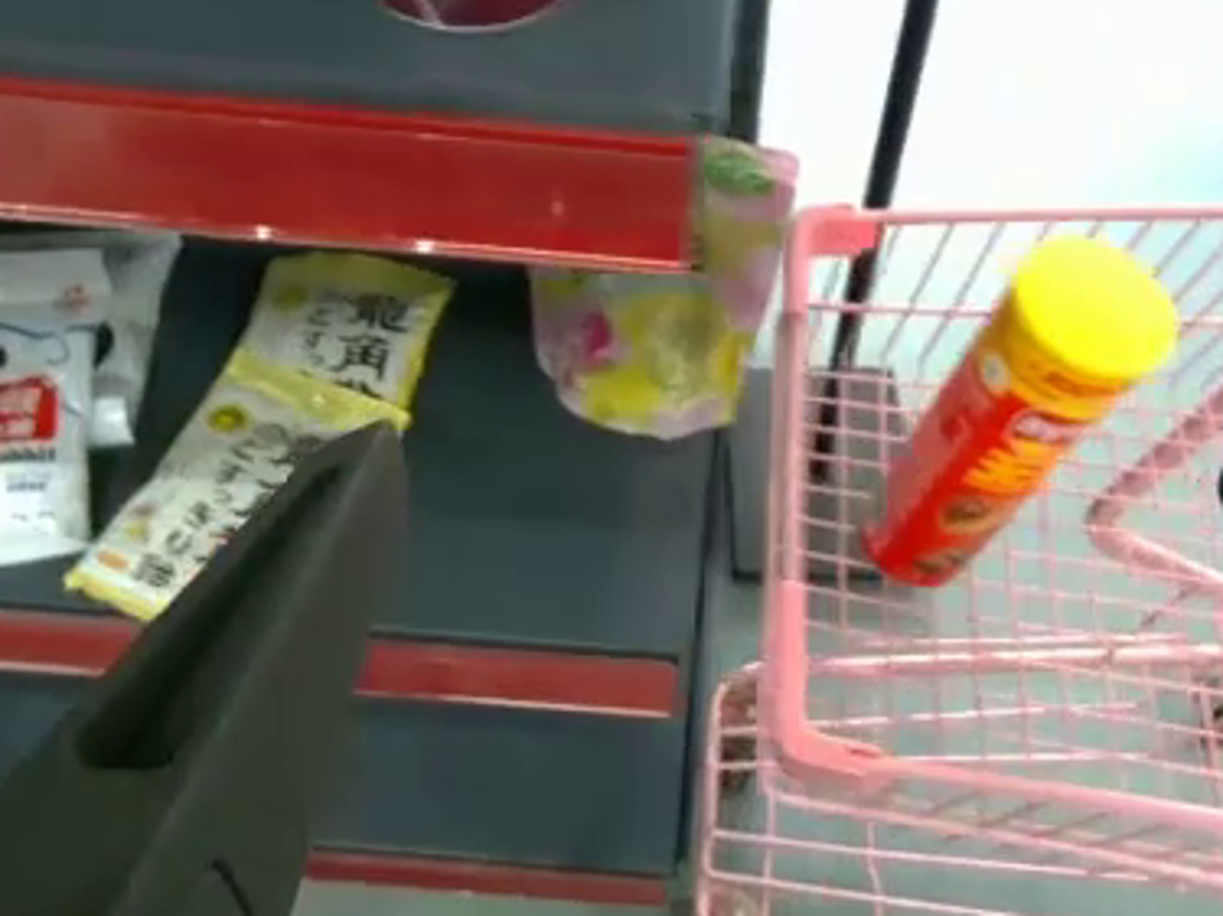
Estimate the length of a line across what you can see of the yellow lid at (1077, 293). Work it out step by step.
Physical size ~ 6.9 cm
Endpoints: (1029, 254), (1162, 363)
Size in pixels = sqrt((1162 - 1029)**2 + (363 - 254)**2) = 172 px
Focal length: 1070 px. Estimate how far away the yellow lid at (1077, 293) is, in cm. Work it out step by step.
Depth = focal length * physical size / size in pixels = 1070 * 6.9 / 172 = 42.9 cm
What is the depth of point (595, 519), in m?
0.70
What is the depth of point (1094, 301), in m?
0.43
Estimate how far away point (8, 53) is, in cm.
29.3
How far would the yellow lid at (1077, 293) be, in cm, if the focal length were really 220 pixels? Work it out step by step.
Depth = focal length * physical size / size in pixels = 220 * 6.9 / 172 = 8.8 cm
